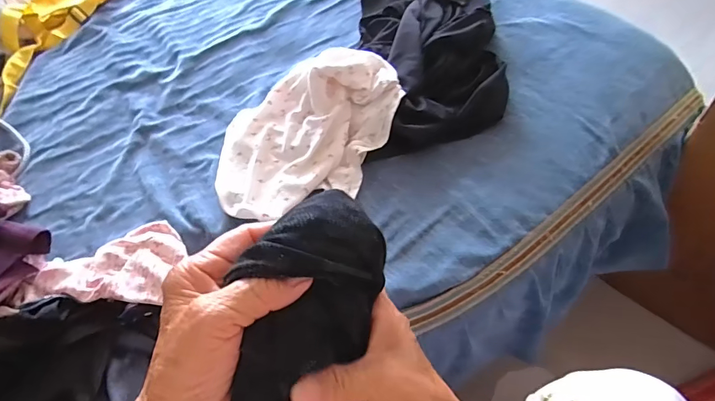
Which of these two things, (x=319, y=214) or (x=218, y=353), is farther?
(x=319, y=214)

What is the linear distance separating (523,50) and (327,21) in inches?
12.85

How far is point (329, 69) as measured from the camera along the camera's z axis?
1.706 feet

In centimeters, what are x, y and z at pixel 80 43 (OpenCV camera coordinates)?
(-47.9, -27.2, 72.5)

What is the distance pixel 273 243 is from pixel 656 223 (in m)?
0.541

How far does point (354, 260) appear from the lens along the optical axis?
24.2 cm

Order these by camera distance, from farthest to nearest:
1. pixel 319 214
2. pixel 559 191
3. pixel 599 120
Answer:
1. pixel 599 120
2. pixel 559 191
3. pixel 319 214

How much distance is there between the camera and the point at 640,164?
54.0cm

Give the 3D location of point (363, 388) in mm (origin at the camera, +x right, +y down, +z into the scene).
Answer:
(4, 106, 235)

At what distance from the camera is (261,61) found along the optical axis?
68.6 cm

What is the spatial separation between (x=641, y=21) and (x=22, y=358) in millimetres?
2370

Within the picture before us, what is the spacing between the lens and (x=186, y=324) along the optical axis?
21.1 cm

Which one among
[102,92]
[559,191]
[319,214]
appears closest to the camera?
[319,214]

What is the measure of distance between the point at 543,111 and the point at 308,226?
45.3cm

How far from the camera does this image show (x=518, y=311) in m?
0.478

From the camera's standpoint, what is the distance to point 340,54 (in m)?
0.544

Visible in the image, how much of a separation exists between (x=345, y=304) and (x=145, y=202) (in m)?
0.399

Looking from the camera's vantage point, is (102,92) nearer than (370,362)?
No

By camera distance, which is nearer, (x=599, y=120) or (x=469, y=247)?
(x=469, y=247)

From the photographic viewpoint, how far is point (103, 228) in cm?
52.3

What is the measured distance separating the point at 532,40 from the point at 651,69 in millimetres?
169

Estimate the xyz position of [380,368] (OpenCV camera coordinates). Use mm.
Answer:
(14, 97, 242)

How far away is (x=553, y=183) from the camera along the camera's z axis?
503 mm
